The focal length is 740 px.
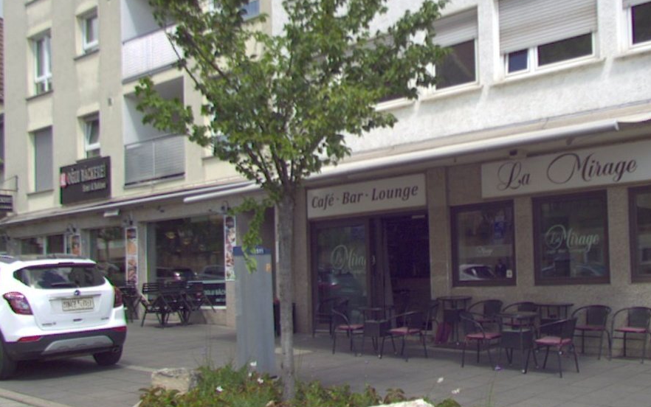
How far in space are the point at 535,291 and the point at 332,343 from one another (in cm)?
349

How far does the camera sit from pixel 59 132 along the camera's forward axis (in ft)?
70.1

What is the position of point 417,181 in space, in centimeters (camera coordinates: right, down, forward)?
(165, -37, 1305)

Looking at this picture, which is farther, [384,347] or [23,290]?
[384,347]

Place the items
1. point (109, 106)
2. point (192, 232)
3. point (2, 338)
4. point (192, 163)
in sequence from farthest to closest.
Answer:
point (192, 232) > point (109, 106) > point (192, 163) > point (2, 338)

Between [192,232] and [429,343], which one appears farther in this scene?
[192,232]

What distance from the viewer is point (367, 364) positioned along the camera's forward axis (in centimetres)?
1003

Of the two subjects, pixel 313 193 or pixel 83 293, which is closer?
pixel 83 293

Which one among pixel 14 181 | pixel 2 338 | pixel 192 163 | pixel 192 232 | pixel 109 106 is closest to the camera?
pixel 2 338

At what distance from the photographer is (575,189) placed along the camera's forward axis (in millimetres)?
11102

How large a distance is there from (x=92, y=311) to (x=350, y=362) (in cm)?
363

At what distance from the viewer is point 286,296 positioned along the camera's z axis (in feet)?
23.4

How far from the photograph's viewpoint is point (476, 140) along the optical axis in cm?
976

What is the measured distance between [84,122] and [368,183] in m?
10.4

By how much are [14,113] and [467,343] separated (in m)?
17.0

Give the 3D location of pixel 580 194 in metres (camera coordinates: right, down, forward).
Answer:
(3.91, -0.14, 11.05)

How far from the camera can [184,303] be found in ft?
54.7

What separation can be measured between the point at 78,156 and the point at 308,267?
8.92 metres

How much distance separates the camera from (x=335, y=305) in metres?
13.8

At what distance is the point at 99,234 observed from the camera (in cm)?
2079

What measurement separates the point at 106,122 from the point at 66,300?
10.5 m

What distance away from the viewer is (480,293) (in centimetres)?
1211

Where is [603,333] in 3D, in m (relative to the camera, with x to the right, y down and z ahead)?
(4.14, 1.88, 10.57)
